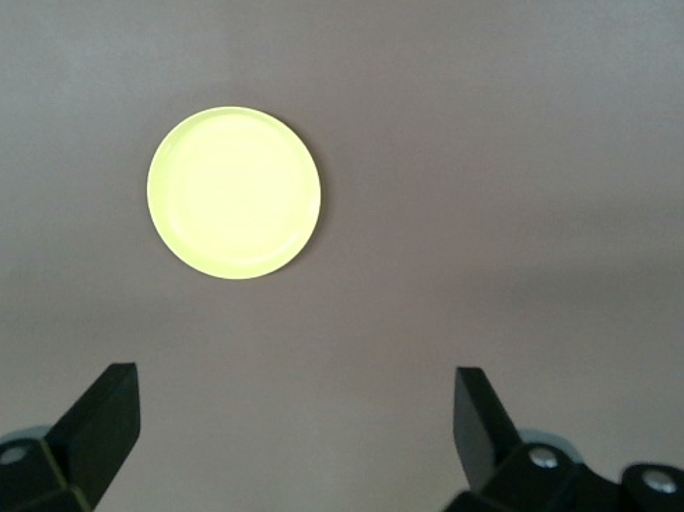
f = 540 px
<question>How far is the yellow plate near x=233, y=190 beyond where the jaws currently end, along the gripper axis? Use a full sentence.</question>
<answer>For the fingertips to be even with the yellow plate near x=233, y=190, the arm must advance 16.3 in.</answer>
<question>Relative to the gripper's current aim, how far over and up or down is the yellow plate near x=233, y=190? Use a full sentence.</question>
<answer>Aligning the claw with the yellow plate near x=233, y=190 in the tool frame takes 3.8 in left and 0.2 in up.</answer>
